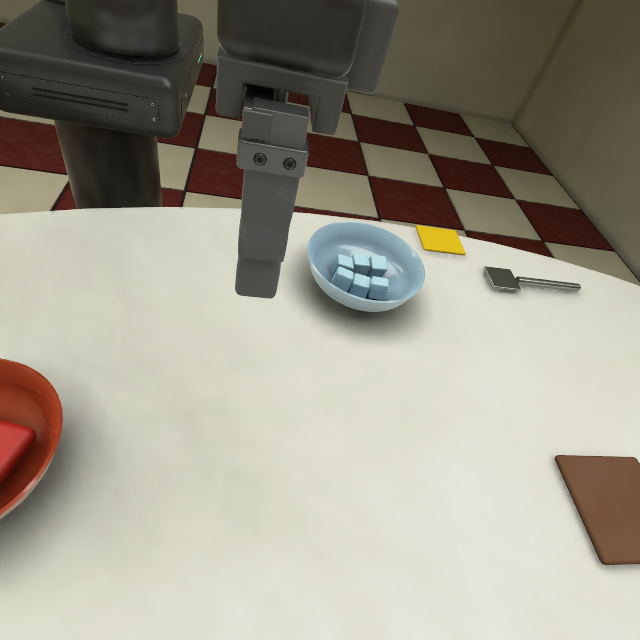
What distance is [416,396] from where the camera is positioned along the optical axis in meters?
0.453

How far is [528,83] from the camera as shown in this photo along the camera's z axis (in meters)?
3.027

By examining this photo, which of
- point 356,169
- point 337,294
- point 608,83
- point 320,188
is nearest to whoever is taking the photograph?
point 337,294

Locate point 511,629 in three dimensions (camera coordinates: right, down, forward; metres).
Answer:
(0.147, 0.238, 0.325)

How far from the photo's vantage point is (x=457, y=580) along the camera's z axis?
340 mm

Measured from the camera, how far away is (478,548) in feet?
1.181

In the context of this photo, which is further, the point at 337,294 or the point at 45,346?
the point at 337,294

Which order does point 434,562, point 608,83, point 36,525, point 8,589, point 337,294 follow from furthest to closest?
point 608,83
point 337,294
point 434,562
point 36,525
point 8,589

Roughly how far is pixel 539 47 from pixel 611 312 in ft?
10.078

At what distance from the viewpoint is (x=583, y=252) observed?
7.090 feet

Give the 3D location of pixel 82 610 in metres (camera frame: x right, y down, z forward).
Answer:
(-0.158, 0.193, 0.280)

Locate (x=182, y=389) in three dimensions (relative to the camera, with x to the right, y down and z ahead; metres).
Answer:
(-0.131, 0.066, 0.401)

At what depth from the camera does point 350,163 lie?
227.9 cm

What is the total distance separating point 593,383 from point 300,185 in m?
1.726

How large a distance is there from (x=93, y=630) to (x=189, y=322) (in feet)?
0.885

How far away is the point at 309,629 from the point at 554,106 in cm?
339.6

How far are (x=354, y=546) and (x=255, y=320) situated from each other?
0.817ft

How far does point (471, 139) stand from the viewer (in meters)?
2.862

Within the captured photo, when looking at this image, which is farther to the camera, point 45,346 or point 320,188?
point 320,188

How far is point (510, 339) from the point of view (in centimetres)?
54.4

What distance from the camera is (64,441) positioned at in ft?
1.143

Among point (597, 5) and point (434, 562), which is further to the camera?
point (597, 5)

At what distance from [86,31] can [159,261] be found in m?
0.356
